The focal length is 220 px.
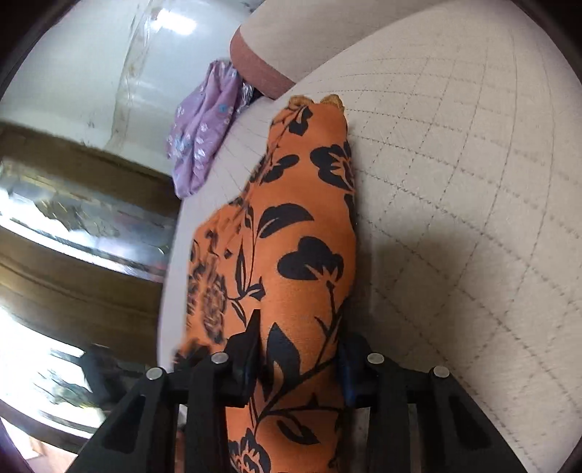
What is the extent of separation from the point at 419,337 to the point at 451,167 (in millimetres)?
98

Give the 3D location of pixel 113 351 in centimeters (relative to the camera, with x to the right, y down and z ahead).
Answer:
(-82.7, 43.8, 69.7)

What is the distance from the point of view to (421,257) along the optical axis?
108mm

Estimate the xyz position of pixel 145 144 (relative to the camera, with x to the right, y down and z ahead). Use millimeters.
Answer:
(-828, -615, 926)

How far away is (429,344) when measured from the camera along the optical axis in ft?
0.297

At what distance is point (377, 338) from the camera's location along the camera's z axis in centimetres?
11.4

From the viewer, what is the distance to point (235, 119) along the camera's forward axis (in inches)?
21.22

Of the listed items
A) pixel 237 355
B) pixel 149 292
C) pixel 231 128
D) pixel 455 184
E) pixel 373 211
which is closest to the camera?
pixel 237 355

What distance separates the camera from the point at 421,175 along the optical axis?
0.385 ft

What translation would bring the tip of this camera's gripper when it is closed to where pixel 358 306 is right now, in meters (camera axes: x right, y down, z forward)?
(0.037, -0.005, 0.001)

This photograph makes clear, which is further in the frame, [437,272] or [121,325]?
[121,325]

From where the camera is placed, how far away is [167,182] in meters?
1.069

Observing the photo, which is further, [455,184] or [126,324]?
[126,324]

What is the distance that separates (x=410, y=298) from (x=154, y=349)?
1.132 m

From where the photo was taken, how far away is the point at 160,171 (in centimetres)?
104.8

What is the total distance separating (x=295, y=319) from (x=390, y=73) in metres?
0.249

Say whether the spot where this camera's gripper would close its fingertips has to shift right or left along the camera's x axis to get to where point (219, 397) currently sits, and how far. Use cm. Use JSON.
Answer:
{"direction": "left", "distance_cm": 2.6}

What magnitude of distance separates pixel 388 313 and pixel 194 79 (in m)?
0.988

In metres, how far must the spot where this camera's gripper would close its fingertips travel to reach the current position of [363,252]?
0.058

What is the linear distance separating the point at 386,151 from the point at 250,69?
47.8 centimetres

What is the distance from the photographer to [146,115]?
0.743m

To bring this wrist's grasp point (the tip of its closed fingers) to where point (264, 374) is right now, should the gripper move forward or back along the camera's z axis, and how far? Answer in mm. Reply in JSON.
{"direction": "back", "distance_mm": 46}

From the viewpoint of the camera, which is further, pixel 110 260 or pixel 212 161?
pixel 110 260

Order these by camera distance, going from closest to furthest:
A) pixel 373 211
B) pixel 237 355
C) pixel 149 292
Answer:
pixel 237 355, pixel 373 211, pixel 149 292

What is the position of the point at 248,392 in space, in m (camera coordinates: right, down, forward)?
(-0.016, 0.048, 0.067)

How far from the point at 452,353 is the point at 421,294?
3.6cm

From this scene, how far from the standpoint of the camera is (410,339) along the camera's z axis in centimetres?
9.9
